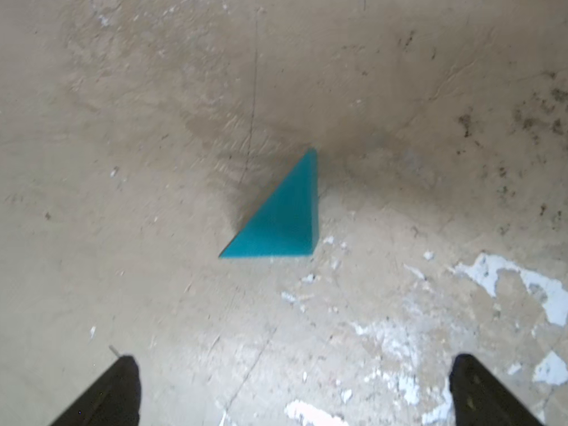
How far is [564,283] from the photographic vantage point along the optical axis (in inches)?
6.73

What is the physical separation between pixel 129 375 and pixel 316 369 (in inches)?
4.52

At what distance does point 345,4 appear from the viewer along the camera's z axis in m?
0.170

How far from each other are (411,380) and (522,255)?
0.074 meters

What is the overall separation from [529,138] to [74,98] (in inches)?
8.76

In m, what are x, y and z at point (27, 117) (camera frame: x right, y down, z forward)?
(-0.135, -0.048, 0.199)

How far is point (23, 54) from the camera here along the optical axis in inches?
7.72

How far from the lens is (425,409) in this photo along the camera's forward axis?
0.187 m

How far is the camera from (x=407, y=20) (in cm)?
16.7

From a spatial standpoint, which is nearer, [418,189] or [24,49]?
[418,189]

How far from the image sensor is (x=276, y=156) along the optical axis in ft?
0.600

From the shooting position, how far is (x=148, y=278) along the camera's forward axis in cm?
19.9

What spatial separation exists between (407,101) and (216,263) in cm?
11.7

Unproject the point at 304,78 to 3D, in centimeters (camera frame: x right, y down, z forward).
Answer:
(1.0, -6.1, 17.7)

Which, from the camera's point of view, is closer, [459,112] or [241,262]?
[459,112]

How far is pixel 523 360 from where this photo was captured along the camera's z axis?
178 mm

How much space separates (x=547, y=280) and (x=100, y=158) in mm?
221

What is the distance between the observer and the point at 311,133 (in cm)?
17.9

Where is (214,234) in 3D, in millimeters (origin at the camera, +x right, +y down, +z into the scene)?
(-34, 9, 192)

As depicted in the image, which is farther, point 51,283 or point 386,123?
point 51,283

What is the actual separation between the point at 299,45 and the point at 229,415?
0.173m
